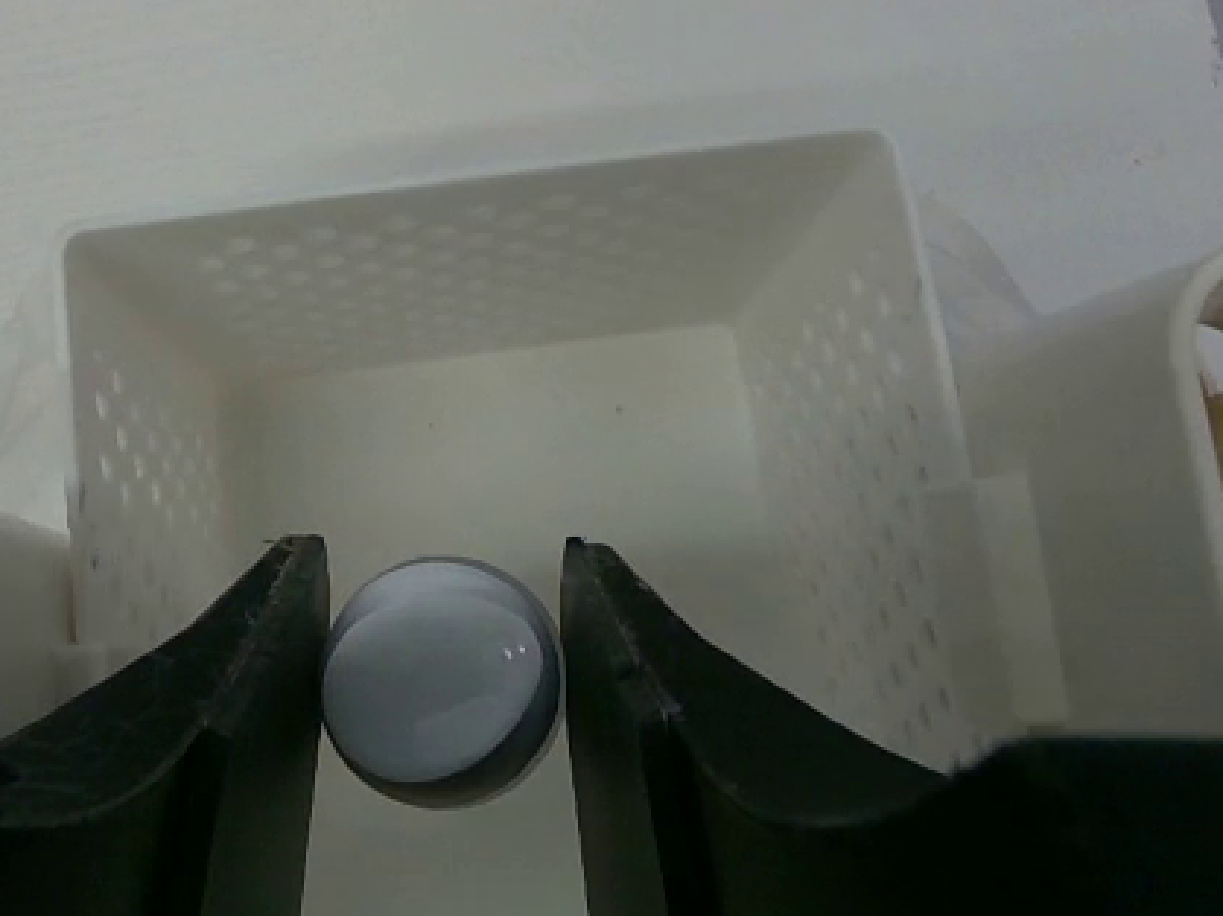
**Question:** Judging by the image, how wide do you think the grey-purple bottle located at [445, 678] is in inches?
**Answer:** 1.0 in

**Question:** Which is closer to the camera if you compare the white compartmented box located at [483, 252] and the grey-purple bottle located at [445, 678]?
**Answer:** the grey-purple bottle

